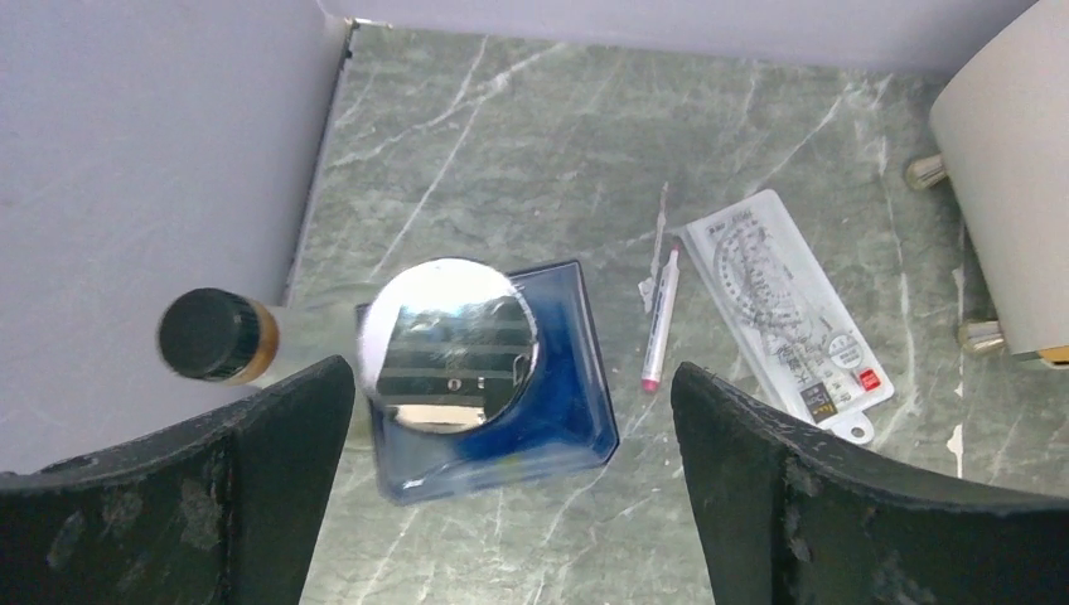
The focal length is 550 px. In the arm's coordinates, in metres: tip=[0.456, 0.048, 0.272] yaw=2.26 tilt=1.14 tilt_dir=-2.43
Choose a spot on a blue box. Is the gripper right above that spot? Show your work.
Blue box: pixel (575, 422)
Where the gripper would land: (510, 369)
Offset right in the picture ≈ 0.016 m
Offset up in the picture ≈ -0.015 m
Picture right, in the arm's axes = (cos(yaw), sin(yaw)) = (cos(2.26), sin(2.26)) = (-0.636, 0.772)
Picture up, in the arm's axes = (-sin(yaw), cos(yaw)) = (-0.772, -0.636)
Move = offset right · picture right + offset up · picture up = 0.016 · (-0.636, 0.772) + (-0.015) · (-0.772, -0.636) = (0.001, 0.022) m
Target = tip + move = (0.456, 0.048) + (0.001, 0.022) = (0.457, 0.070) m
Distance to move = √(0.001² + 0.022²) = 0.022 m
Lined up (within 0.02 m)? 0.022 ≥ 0.02, so no
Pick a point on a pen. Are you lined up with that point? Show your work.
Pen: pixel (661, 322)
Where the gripper would land: (510, 369)
Offset right in the picture ≈ 0.083 m
Offset up in the picture ≈ 0.068 m
Picture right, in the arm's axes = (cos(yaw), sin(yaw)) = (cos(2.26), sin(2.26)) = (-0.636, 0.772)
Picture up, in the arm's axes = (-sin(yaw), cos(yaw)) = (-0.772, -0.636)
Move = offset right · picture right + offset up · picture up = 0.083 · (-0.636, 0.772) + 0.068 · (-0.772, -0.636) = (-0.105, 0.021) m
Target = tip + move = (0.456, 0.048) + (-0.105, 0.021) = (0.351, 0.069) m
Distance to move = √((-0.105)² + 0.021²) = 0.107 m
Lined up (within 0.02 m)? 0.107 ≥ 0.02, so no
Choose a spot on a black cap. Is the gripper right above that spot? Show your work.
Black cap: pixel (208, 334)
Where the gripper would land: (510, 369)
Offset right in the picture ≈ -0.092 m
Offset up in the picture ≈ 0.011 m
Picture right, in the arm's axes = (cos(yaw), sin(yaw)) = (cos(2.26), sin(2.26)) = (-0.636, 0.772)
Picture up, in the arm's axes = (-sin(yaw), cos(yaw)) = (-0.772, -0.636)
Move = offset right · picture right + offset up · picture up = -0.092 · (-0.636, 0.772) + 0.011 · (-0.772, -0.636) = (0.050, -0.078) m
Target = tip + move = (0.456, 0.048) + (0.050, -0.078) = (0.506, -0.030) m
Distance to move = √(0.050² + (-0.078)²) = 0.093 m
Lined up (within 0.02 m)? 0.093 ≥ 0.02, so no
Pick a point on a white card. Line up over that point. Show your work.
White card: pixel (782, 315)
Where the gripper would land: (510, 369)
Offset right in the picture ≈ 0.171 m
Offset up in the picture ≈ 0.073 m
Picture right, in the arm's axes = (cos(yaw), sin(yaw)) = (cos(2.26), sin(2.26)) = (-0.636, 0.772)
Picture up, in the arm's axes = (-sin(yaw), cos(yaw)) = (-0.772, -0.636)
Move = offset right · picture right + offset up · picture up = 0.171 · (-0.636, 0.772) + 0.073 · (-0.772, -0.636) = (-0.165, 0.086) m
Target = tip + move = (0.456, 0.048) + (-0.165, 0.086) = (0.291, 0.134) m
Distance to move = √((-0.165)² + 0.086²) = 0.186 m
Lined up before the move (within 0.02 m)? 0.186 ≥ 0.02, so no
